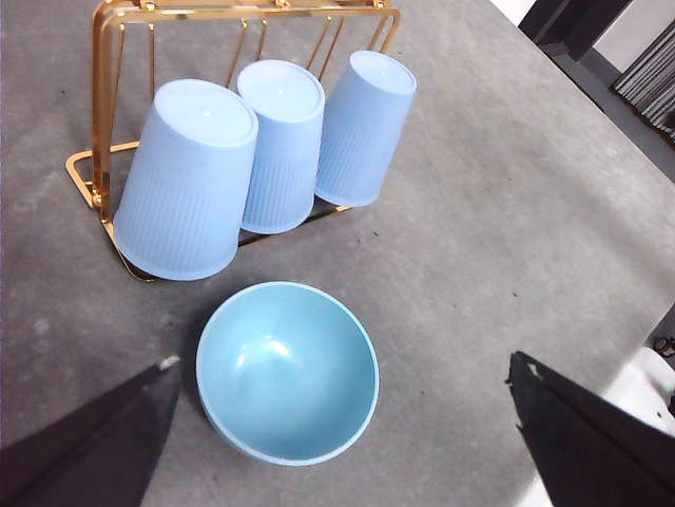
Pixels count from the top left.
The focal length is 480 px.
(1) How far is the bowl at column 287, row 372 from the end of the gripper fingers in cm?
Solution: 23.8 centimetres
